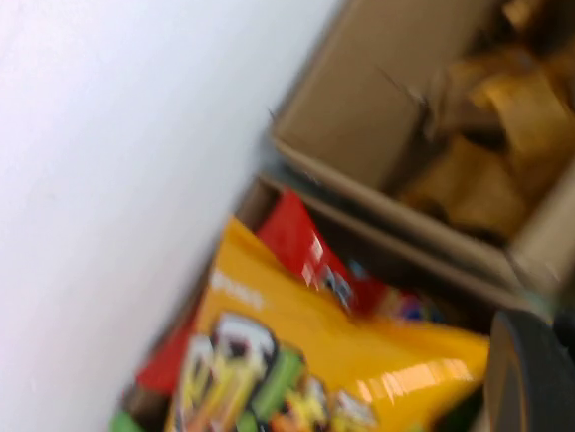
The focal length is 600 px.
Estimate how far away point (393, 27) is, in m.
0.430
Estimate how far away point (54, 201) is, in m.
0.338
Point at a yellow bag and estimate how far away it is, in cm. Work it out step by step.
Location: (280, 361)
Opposite edges: (196, 324), (451, 406)
Apparent size = √((451 − 196)² + (406 − 324)²) = 268 px
True size ≈ 15.4 cm
Distance = focal length × true size / apparent size = 600 × 15.4 / 268 = 34.5 cm
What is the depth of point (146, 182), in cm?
37.5
